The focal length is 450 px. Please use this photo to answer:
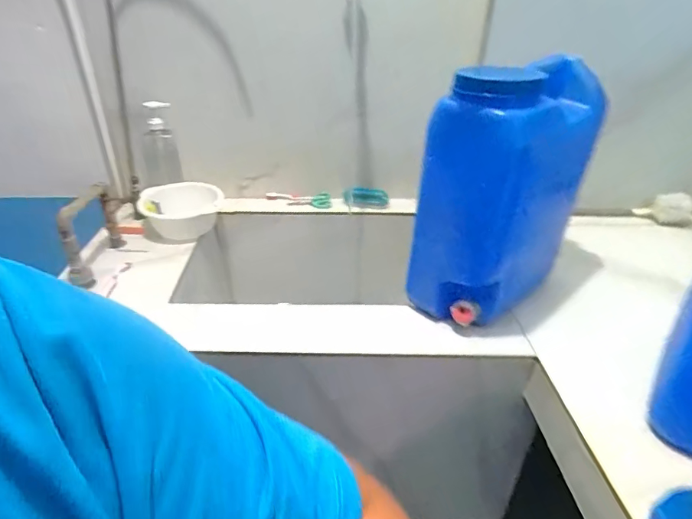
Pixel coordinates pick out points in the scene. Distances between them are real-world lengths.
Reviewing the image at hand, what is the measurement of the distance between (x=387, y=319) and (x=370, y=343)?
0.071 meters

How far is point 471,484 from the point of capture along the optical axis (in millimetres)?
948

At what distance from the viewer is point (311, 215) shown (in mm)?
1206

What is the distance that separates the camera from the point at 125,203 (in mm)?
1104

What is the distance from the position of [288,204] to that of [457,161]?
0.607 m

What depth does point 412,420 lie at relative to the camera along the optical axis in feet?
2.744

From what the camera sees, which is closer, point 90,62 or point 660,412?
point 660,412

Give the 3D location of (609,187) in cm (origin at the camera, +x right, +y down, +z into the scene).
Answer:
(71.7, -19.9, 130.9)

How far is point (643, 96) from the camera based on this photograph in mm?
1173

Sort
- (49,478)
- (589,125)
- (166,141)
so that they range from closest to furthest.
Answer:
(49,478)
(589,125)
(166,141)

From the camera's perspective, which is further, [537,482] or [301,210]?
[301,210]

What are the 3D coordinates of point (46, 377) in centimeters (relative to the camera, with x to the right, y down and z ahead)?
(-10.5, 4.2, 14.7)

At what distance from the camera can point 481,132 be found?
2.160ft

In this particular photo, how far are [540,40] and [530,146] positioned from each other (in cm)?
53.5

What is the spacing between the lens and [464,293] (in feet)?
2.557

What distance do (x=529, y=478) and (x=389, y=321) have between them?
49.9cm

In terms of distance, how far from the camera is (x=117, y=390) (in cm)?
16.8

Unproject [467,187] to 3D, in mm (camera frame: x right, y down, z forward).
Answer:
(186, -113, 720)

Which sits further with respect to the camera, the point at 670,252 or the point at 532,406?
the point at 670,252

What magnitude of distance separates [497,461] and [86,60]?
1.293m

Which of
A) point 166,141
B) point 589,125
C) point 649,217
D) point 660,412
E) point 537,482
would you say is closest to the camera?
point 660,412

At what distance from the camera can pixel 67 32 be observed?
104.4 centimetres

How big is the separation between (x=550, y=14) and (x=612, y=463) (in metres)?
0.887
